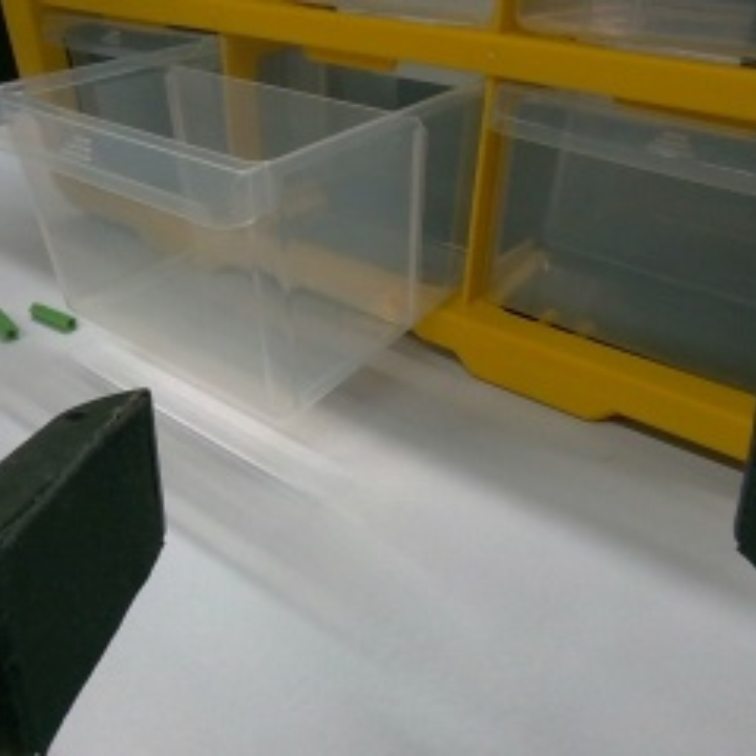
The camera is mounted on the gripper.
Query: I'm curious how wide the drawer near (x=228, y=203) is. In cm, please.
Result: 14.5 centimeters.
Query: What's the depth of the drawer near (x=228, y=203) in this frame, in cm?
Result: 15.5 centimeters.
